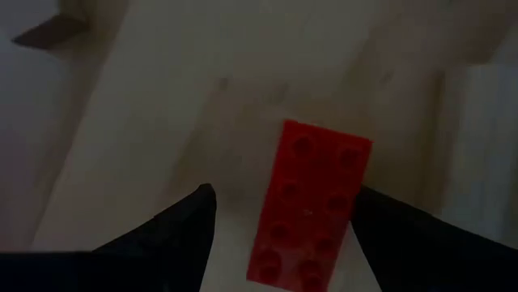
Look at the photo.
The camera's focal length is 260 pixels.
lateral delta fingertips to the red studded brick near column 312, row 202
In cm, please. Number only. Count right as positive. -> 0.8
